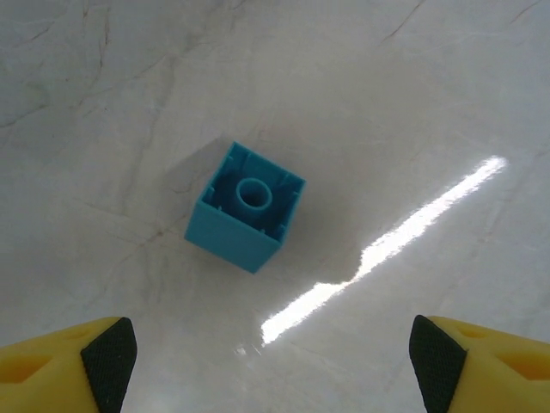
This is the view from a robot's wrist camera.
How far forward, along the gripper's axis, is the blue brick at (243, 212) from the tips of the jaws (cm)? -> 3.7 cm
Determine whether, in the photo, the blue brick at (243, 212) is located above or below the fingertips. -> Above
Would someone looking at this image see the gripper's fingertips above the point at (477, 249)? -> Nope
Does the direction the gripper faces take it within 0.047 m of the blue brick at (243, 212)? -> Yep
